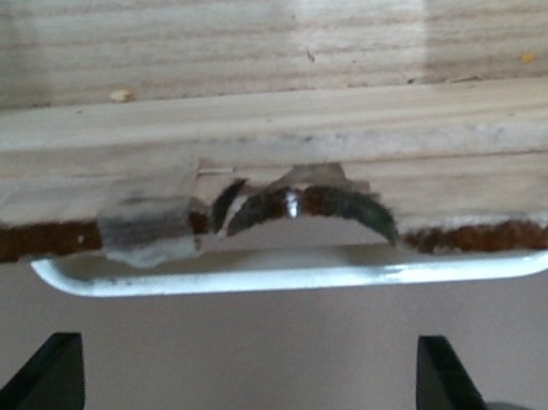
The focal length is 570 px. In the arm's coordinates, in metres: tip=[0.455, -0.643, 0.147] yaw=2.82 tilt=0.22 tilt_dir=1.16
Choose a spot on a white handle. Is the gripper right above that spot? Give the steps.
White handle: at (302, 271)
Where the gripper would land: (262, 263)
Error right in the image ≈ 0.016 m
Error up in the image ≈ -0.003 m
Image right, in the arm's axes = (cos(yaw), sin(yaw)) = (cos(2.82), sin(2.82)) = (-0.949, 0.316)
Image up, in the arm's axes = (-sin(yaw), cos(yaw)) = (-0.316, -0.949)
Move = error right × image right + error up × image up = 0.016 × (-0.949, 0.316) + (-0.003) × (-0.316, -0.949) = (-0.014, 0.008) m
New position = tip + move = (0.455, -0.643) + (-0.014, 0.008) = (0.441, -0.635) m
Length of the move = √((-0.014)² + 0.008²) = 0.016 m
Lined up (within 0.02 m)? 0.016 < 0.02, so yes
